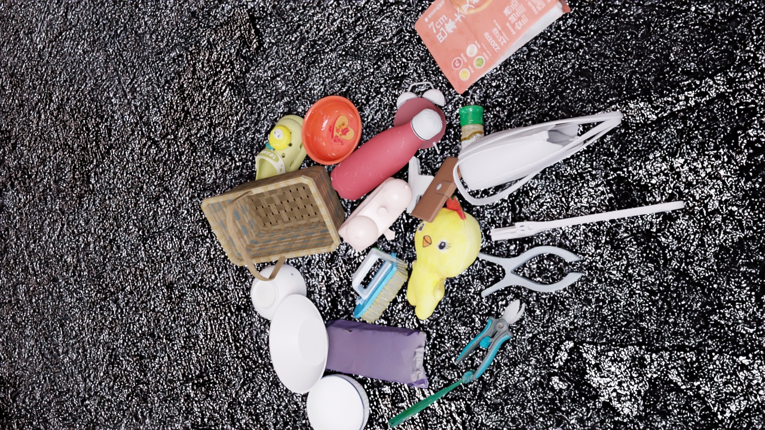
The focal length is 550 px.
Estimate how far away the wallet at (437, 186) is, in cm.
91.0
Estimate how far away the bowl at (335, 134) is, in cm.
103.7
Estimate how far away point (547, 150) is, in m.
0.735
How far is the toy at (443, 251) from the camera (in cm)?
90.4
